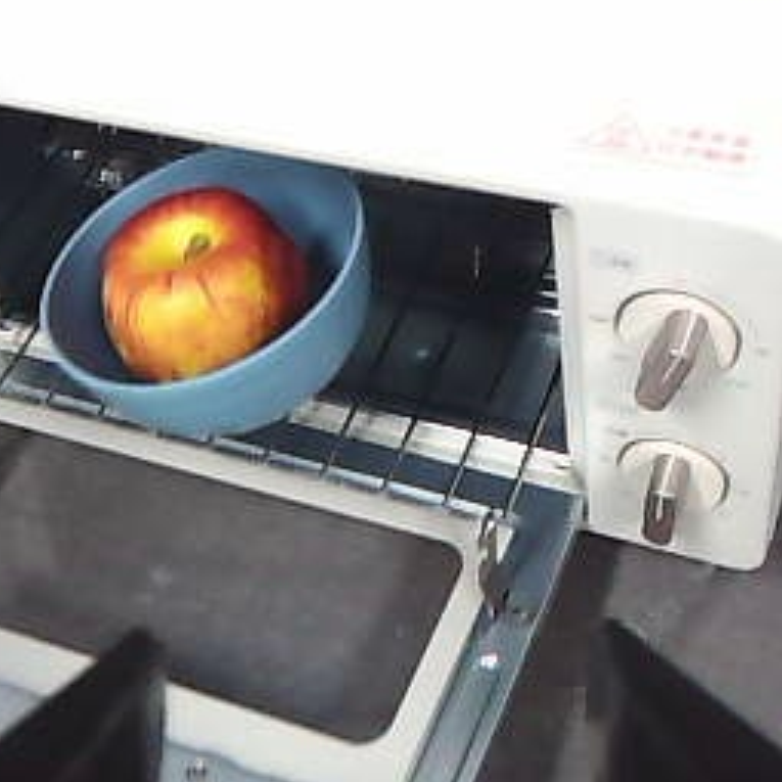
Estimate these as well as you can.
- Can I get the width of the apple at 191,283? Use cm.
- 7.0 centimetres
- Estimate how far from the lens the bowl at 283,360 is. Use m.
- 0.442 metres
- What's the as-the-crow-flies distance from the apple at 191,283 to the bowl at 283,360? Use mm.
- 45 millimetres
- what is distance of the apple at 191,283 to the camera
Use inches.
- 18.1 inches
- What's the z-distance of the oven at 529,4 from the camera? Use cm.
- 43.6 centimetres
